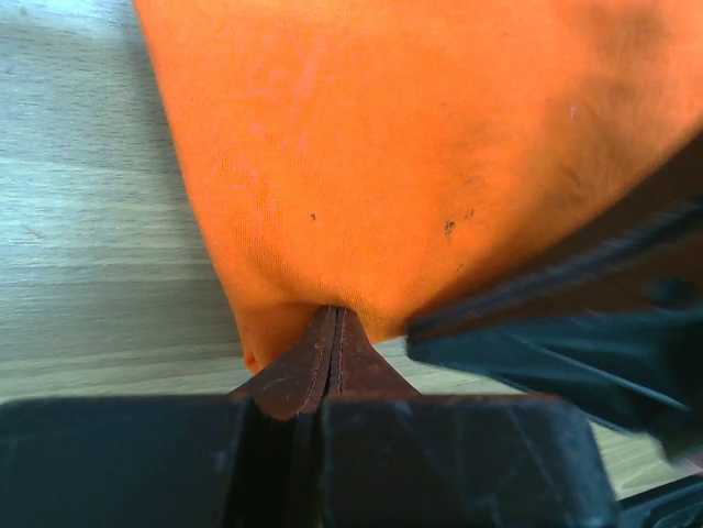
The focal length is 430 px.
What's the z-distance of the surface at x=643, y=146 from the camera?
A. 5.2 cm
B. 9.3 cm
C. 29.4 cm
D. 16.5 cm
D
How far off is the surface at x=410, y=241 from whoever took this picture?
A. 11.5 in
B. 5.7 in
B
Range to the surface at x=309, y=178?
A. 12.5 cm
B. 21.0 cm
A
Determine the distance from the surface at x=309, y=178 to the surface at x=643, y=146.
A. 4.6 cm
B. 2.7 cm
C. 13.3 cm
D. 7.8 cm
C
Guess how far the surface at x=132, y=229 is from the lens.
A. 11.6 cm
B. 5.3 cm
A
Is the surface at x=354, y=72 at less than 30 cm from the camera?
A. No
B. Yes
B
